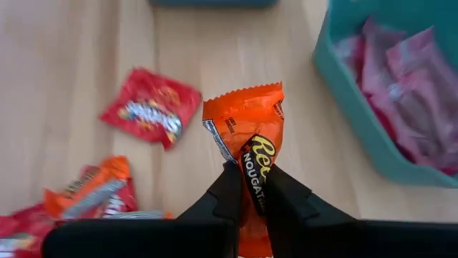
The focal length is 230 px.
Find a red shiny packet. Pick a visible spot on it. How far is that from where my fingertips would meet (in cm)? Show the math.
Where the fingertips would meet: pixel (253, 169), depth: about 10.9 cm
Red shiny packet: pixel (152, 110), depth: about 23.5 cm
Ahead = object depth - fingertip depth = 23.5 - 10.9 = 12.6 cm
Right of the fingertips: about -9.1 cm
Down from the fingertips: about -3.9 cm
Total distance = sqrt(ahead^2 + right^2 + down^2) = sqrt(12.6^2 + (-9.1)^2 + (-3.9)^2) = 16.0 cm
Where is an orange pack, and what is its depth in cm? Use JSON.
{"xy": [242, 118], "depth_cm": 9.9}
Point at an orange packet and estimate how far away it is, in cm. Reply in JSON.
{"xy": [89, 190], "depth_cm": 20.2}
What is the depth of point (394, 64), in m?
0.24
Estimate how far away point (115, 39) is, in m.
0.28
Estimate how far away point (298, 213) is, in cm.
6.1
